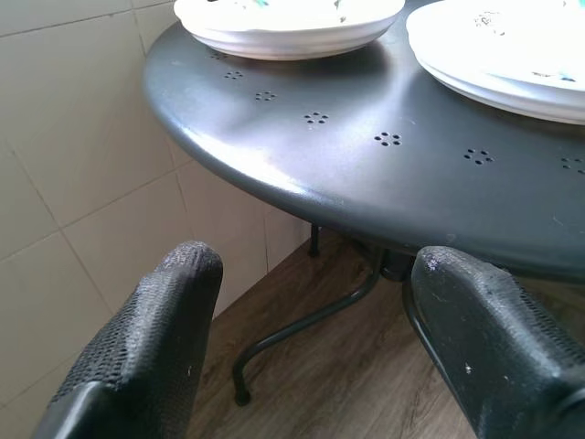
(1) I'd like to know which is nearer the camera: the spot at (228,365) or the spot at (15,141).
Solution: the spot at (15,141)
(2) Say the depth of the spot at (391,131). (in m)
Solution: ~0.241 m
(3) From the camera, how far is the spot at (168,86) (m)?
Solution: ~0.304 m
